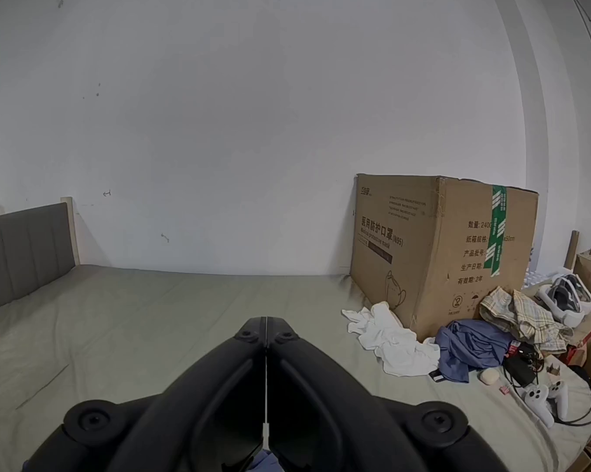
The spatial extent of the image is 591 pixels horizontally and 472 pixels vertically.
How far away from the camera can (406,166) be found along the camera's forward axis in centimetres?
117.6

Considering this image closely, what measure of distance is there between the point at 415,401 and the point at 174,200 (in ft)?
3.922

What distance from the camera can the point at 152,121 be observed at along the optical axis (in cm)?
97.2

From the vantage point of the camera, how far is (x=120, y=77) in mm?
882

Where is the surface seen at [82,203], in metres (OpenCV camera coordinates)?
(-1.147, -0.162, 1.003)

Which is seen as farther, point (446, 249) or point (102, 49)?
point (102, 49)

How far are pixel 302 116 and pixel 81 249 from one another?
1403 millimetres

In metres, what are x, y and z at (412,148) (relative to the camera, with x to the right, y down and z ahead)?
(0.620, -0.439, 1.157)

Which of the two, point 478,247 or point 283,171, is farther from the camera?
point 283,171

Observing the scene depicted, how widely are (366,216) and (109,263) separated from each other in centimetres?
134.4

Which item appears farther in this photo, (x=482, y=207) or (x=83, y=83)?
(x=83, y=83)

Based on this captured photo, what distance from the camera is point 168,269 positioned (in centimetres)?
115.8

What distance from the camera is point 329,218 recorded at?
3.910 ft

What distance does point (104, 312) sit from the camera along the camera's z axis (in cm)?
67.6

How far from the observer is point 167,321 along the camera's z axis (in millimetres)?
708

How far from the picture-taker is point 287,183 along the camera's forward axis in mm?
1127

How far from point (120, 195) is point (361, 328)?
1.235 metres

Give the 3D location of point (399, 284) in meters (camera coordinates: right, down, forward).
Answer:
(0.340, 0.161, 0.760)

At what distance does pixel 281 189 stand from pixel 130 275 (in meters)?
0.843

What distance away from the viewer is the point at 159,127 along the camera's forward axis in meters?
0.985

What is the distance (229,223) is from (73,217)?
93.0 centimetres
